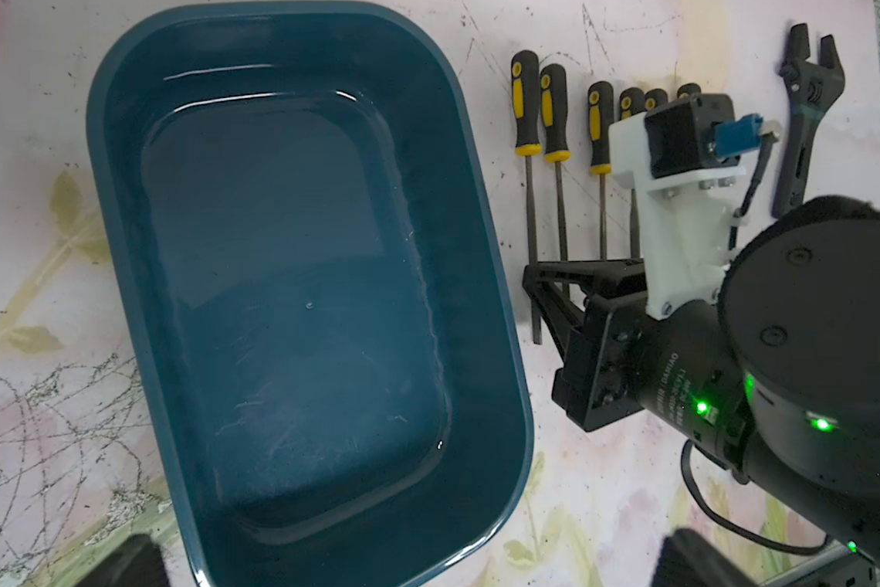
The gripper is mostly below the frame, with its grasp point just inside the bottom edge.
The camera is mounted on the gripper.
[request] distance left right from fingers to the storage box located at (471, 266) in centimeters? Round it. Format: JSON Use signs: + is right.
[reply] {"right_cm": 3}
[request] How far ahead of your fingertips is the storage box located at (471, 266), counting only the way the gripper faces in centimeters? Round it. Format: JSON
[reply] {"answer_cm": 19}
